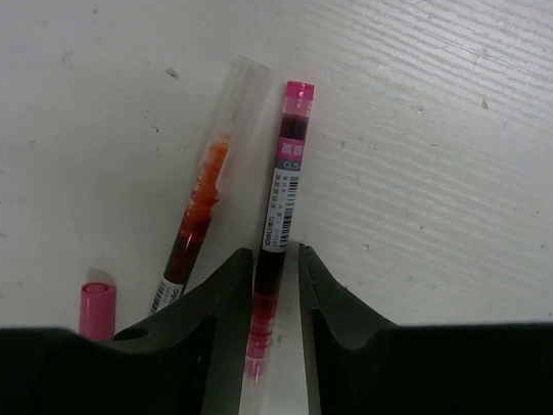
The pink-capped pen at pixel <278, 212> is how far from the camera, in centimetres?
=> 14.4 cm
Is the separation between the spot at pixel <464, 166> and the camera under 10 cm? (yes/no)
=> no
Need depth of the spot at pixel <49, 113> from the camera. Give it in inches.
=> 5.8 in
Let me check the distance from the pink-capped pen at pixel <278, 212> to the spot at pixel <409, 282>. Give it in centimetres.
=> 5.7 cm
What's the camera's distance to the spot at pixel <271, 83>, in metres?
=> 0.138 m
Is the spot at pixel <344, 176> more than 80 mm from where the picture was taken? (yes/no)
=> yes
